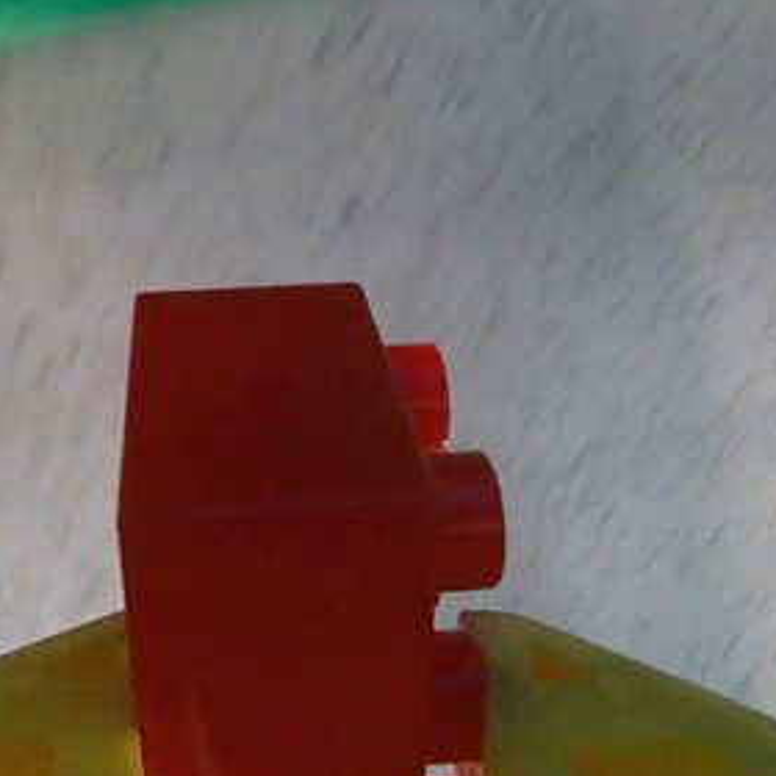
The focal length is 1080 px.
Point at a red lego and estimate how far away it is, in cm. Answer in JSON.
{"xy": [292, 527], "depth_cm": 6.8}
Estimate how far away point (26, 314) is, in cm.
19.3
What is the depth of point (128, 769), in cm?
6.8
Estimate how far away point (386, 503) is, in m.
0.068
